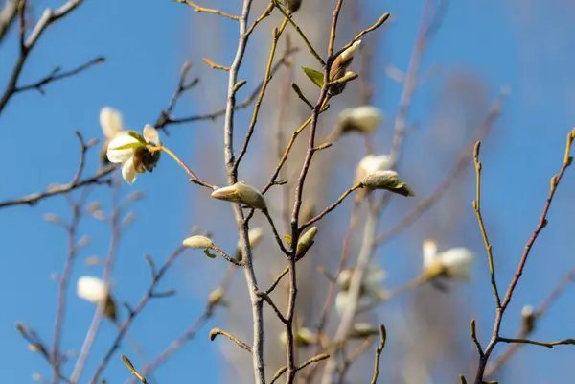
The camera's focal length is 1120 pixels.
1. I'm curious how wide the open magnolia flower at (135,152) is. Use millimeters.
~40 millimeters
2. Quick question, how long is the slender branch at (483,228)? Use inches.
~4.9 inches
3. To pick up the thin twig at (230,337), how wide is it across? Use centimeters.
~0.3 centimeters
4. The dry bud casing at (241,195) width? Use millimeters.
~13 millimeters
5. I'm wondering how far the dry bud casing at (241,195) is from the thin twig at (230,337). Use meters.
~0.111 meters
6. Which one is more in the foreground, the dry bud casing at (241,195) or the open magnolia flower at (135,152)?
The dry bud casing
